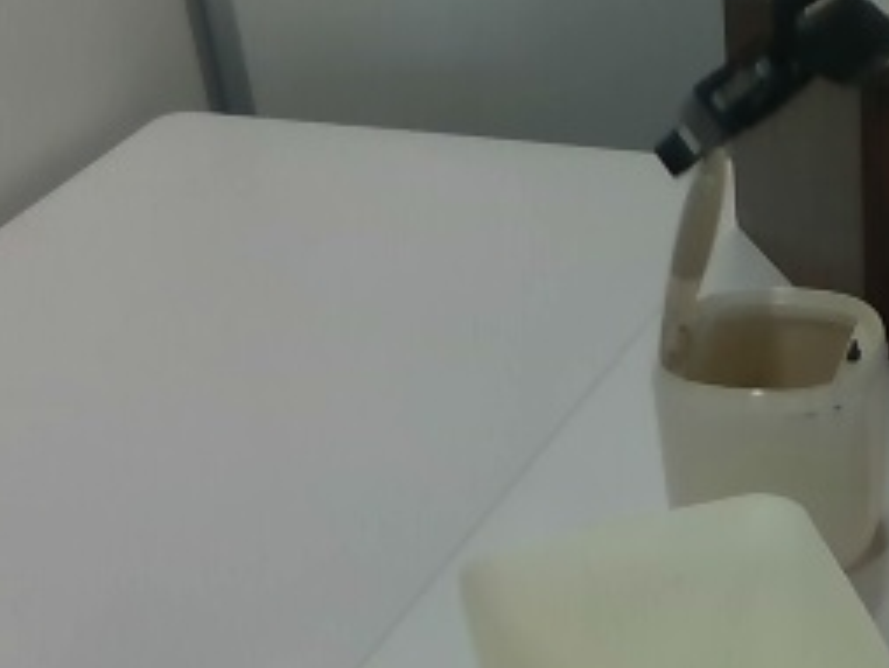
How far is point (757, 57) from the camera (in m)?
1.099
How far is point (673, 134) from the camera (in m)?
1.185
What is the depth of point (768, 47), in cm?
109.4
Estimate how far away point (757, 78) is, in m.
1.103
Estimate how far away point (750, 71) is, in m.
1.102
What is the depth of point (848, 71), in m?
1.094
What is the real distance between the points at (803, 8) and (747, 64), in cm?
4.3
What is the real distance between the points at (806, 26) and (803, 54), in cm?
1.5
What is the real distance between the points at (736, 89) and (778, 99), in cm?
3.5
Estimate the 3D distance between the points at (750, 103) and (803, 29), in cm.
6.0
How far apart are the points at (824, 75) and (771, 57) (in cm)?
2.8
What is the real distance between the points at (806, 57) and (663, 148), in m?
0.125
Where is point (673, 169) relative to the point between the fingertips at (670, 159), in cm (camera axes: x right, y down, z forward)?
0.2, 0.9, -1.4
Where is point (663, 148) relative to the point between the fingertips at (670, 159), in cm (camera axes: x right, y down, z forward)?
-0.3, -0.2, -1.9
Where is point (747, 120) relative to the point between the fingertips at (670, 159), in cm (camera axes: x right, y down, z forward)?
4.3, -0.8, -5.7
